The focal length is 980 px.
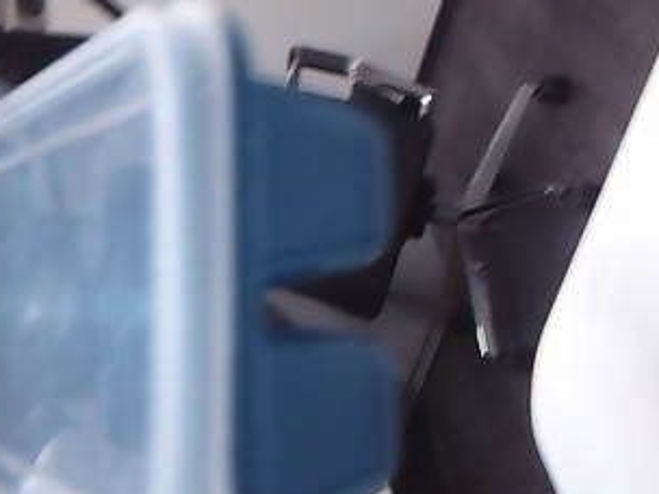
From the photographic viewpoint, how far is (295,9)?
11.291 feet

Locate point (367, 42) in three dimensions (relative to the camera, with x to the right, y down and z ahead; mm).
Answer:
(134, -729, 3516)

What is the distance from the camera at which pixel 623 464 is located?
41.3 centimetres

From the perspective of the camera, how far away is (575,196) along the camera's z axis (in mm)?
2232

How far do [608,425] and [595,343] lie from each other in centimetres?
4.1

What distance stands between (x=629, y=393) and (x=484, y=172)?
224.5 cm

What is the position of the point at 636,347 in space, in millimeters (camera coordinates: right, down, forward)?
(128, 42, 423)

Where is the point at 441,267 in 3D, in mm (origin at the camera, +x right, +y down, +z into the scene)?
(326, 60, 2914)

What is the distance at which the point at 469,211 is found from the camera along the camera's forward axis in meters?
2.584

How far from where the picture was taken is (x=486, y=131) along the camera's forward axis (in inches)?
114.50

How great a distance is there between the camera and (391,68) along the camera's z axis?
355.7cm

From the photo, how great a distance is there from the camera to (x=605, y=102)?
2.200 metres

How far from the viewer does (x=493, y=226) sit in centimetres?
264.3

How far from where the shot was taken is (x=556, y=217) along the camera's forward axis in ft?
7.533
